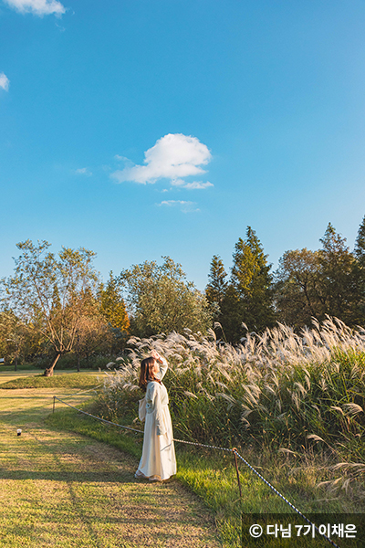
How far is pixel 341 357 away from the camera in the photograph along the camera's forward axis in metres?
5.25

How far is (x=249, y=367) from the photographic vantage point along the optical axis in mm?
6211

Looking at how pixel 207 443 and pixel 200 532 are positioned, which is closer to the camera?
pixel 200 532

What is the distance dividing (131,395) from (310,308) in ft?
84.8

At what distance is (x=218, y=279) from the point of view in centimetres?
4534

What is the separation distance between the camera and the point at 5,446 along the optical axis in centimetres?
694

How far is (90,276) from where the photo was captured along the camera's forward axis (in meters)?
22.1

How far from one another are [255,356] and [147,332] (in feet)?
67.5

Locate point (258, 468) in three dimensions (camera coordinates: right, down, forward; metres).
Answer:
(1.00, 2.54, 4.34)

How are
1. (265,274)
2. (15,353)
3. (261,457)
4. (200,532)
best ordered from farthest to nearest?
(265,274) > (15,353) > (261,457) > (200,532)

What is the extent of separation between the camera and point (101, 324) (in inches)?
1055

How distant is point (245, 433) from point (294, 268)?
30728mm

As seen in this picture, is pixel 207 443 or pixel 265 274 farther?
pixel 265 274

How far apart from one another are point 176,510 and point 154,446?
1.09 m

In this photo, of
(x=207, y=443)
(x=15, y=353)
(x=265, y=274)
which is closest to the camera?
(x=207, y=443)

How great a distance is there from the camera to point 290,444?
4578 millimetres

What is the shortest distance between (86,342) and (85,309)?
309 inches

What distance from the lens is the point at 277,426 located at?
4973 mm

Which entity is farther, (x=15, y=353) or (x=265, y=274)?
(x=265, y=274)

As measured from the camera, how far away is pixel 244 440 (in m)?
5.26

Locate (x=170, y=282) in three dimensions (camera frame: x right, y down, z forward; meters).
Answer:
(-0.96, 0.68, 25.81)

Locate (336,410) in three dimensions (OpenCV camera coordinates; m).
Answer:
(2.21, 1.96, 4.75)

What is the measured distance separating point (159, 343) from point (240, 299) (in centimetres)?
3186
